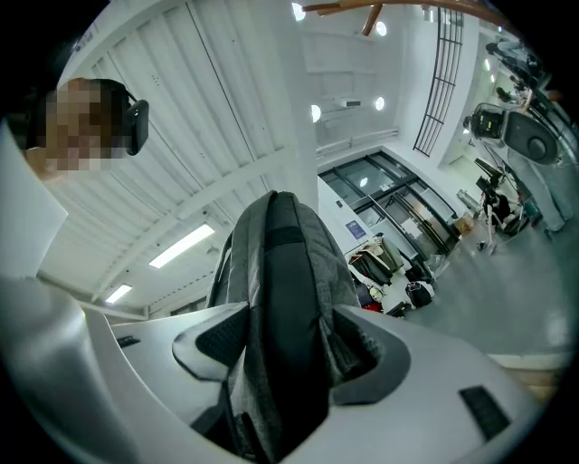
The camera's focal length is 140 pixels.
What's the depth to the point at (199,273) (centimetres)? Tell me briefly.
Estimated at 275 centimetres.
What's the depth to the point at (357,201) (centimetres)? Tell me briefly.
Estimated at 325 centimetres.
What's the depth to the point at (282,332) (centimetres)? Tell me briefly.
Estimated at 8 centimetres.
